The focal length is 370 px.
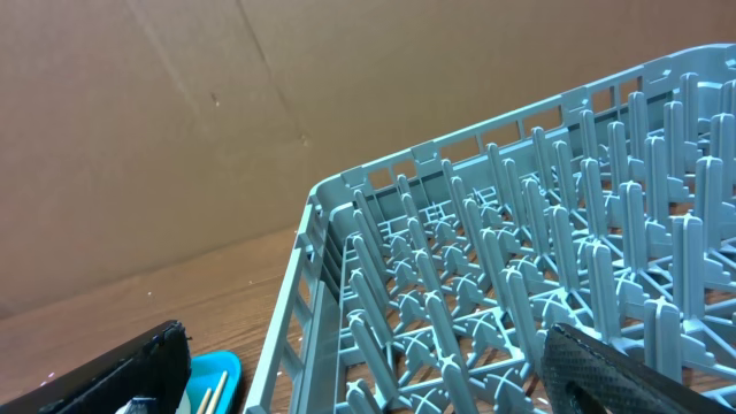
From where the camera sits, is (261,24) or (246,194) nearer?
(261,24)

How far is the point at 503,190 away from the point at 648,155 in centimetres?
14.9

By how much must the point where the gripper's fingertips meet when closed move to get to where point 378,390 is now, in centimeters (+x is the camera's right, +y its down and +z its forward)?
(1.1, 10.3, 18.3)

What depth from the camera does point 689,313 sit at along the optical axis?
0.800 ft

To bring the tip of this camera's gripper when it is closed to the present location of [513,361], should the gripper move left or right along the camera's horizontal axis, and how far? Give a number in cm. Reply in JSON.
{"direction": "right", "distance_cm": 10.4}

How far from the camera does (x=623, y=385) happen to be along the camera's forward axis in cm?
6.7

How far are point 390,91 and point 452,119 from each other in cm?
10.4

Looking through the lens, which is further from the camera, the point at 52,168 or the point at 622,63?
the point at 52,168

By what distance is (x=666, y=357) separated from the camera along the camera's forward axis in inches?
8.37

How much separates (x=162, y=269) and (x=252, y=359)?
417mm

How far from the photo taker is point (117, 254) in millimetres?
720

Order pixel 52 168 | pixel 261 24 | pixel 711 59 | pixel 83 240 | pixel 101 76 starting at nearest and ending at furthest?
pixel 711 59, pixel 261 24, pixel 101 76, pixel 52 168, pixel 83 240

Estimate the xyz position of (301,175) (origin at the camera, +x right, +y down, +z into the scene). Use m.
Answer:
(-0.105, -0.050, 0.624)

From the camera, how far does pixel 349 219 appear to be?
496 millimetres

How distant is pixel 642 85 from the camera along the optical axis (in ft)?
1.408

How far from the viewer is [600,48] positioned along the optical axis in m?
0.520

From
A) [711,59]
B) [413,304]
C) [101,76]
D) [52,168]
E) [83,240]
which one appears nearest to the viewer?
[413,304]

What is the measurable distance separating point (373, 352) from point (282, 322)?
68 millimetres

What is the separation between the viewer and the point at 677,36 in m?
0.510

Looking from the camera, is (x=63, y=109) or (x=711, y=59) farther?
(x=63, y=109)

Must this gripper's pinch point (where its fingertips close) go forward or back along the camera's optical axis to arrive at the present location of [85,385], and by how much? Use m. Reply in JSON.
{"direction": "back", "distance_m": 0.032}

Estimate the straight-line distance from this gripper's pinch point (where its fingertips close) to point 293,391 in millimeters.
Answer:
179

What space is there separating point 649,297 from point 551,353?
0.830 feet

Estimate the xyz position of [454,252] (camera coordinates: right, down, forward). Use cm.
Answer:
(9.3, 4.8, 38.4)

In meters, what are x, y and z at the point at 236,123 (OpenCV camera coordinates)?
(-0.203, -0.130, 0.590)

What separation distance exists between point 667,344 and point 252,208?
0.585m

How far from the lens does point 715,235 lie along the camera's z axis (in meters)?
0.278
